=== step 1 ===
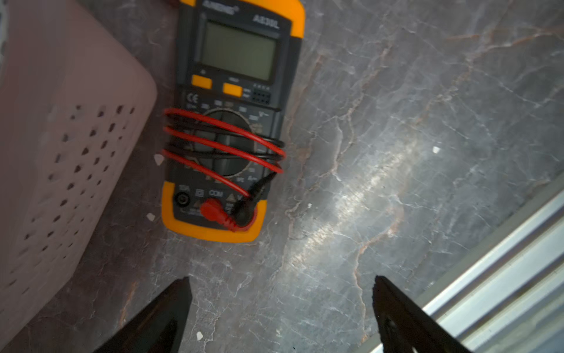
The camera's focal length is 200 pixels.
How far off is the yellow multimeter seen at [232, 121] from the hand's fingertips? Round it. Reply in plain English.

It measures 3 inches.

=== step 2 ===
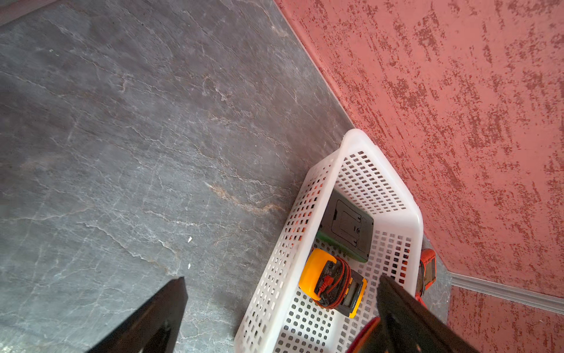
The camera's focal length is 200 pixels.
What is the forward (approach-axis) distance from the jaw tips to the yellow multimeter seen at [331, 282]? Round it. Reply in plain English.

Estimated 5 inches.

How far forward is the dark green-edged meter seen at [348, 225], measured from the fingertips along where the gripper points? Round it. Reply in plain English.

Close to 8 inches.

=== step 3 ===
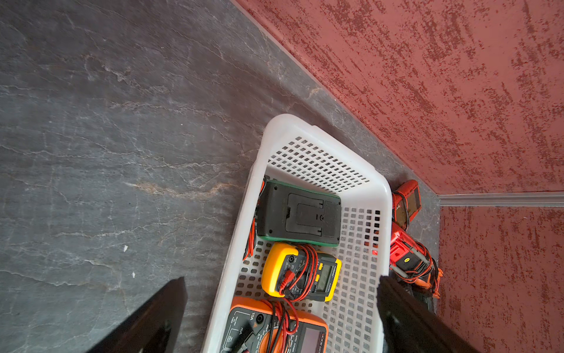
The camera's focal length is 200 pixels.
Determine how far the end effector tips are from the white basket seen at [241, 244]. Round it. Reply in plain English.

It measures 4 inches.

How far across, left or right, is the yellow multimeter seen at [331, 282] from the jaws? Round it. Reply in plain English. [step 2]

Probably 3 inches right.

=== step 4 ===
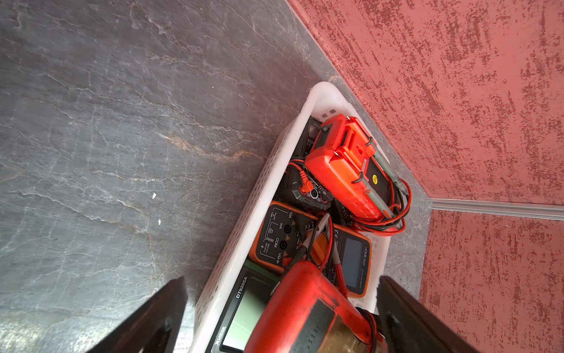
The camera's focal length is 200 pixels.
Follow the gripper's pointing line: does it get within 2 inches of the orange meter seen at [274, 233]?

No

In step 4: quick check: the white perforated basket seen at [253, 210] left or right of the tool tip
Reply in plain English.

Left, that's it.

